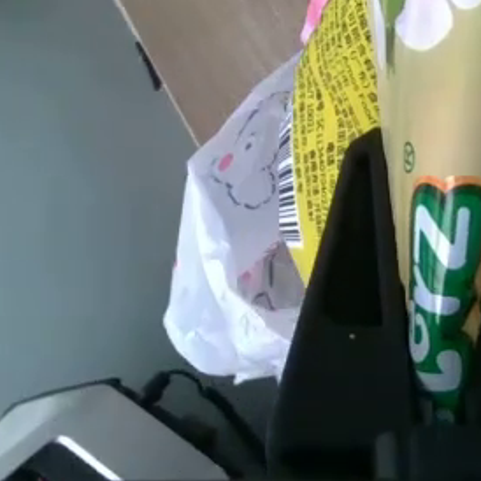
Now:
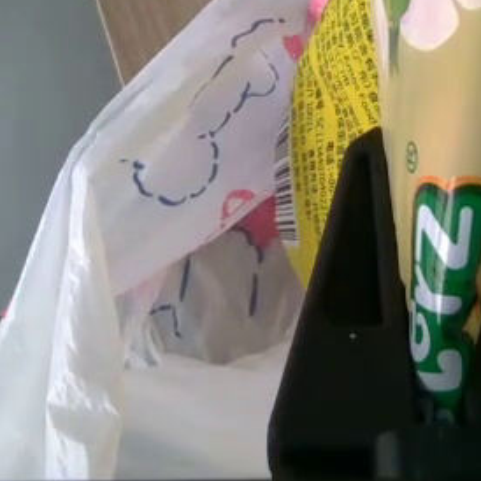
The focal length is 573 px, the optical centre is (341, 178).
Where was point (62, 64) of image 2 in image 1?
[68, 162]
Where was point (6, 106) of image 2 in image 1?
[21, 206]
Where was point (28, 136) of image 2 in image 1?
[46, 230]
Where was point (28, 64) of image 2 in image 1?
[37, 166]
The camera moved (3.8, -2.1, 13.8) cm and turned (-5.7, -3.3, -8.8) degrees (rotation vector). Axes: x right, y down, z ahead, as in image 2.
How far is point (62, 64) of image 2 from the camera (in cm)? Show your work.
In image 1: (68, 162)
Lens distortion: small
Corrected for the turn = (68, 162) rotated by (5.7, 3.3, 8.8) degrees = (114, 67)
Disparity in x = 114 - 62 = 52 px
Pixels from centre = 114 - 341 = -227 px
Depth = (focal length * move right - pixels from centre * move ahead) / disparity = (573 * 3.8 - (-227) * 13.8) / 52 = (2177.4 - (-3132.6)) / 52 = 5310 / 52 = 102.1 cm
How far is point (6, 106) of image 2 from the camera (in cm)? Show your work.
In image 1: (21, 206)
Lens distortion: small
Corrected for the turn = (21, 206) rotated by (5.7, 3.3, 8.8) degrees = (65, 104)
Disparity in x = 65 - 6 = 59 px
Pixels from centre = 65 - 341 = -276 px
Depth = (focal length * move right - pixels from centre * move ahead) / disparity = (573 * 3.8 - (-276) * 13.8) / 59 = (2177.4 - (-3808.8)) / 59 = 5986.2 / 59 = 101.5 cm
